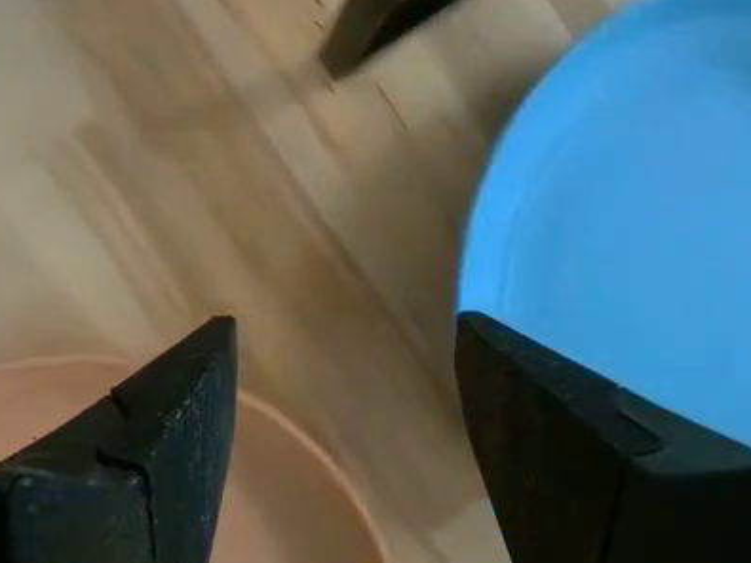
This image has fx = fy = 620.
> Is the blue plate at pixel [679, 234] at a distance of less than 4.4 in from the tips of the gripper fingers? (yes/no)
no
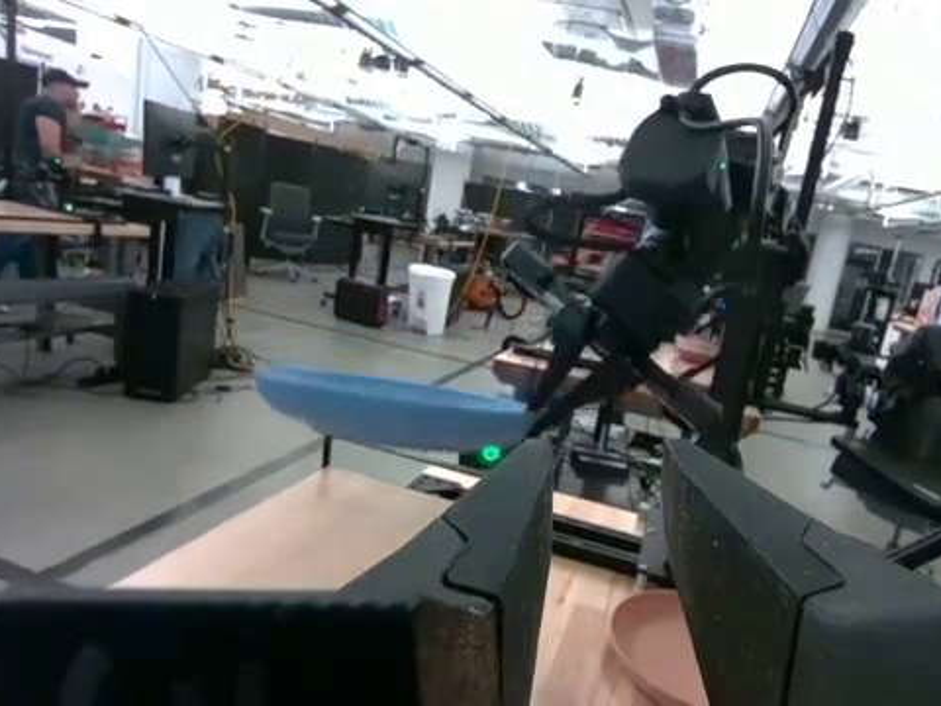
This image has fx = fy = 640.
> Is the blue plate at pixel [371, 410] at a distance of less than 30 in from the tips of the gripper fingers? (yes/no)
yes
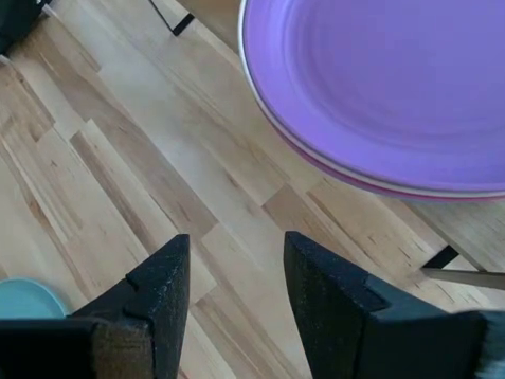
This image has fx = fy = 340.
> Is the purple plate at pixel [395, 78] at a distance of less than 6.7 in from the tips of the gripper fingers? (yes/no)
yes
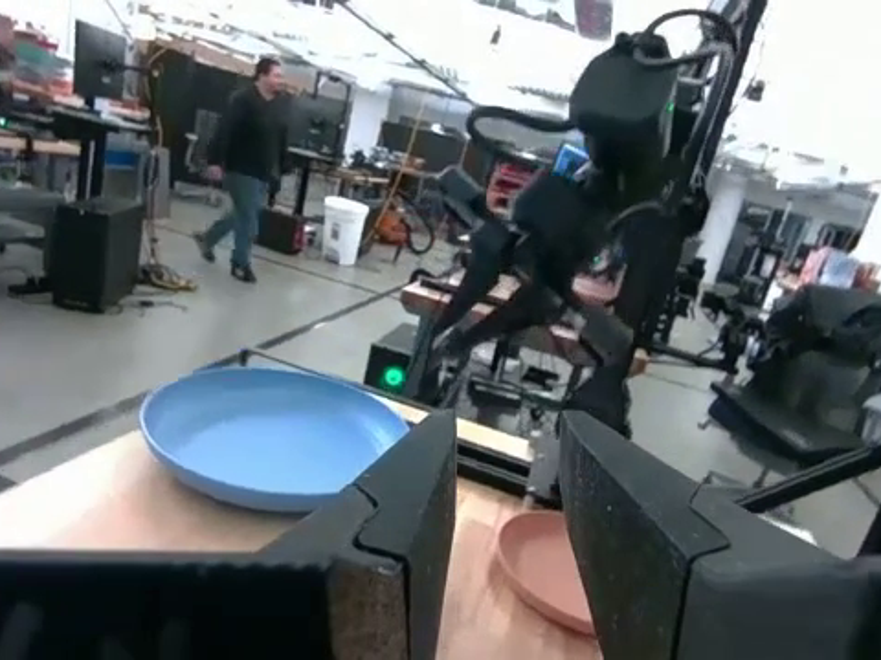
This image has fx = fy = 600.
> Is the blue plate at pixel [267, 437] at a distance of less than 22 in from the tips of the gripper fingers? (yes/no)
yes
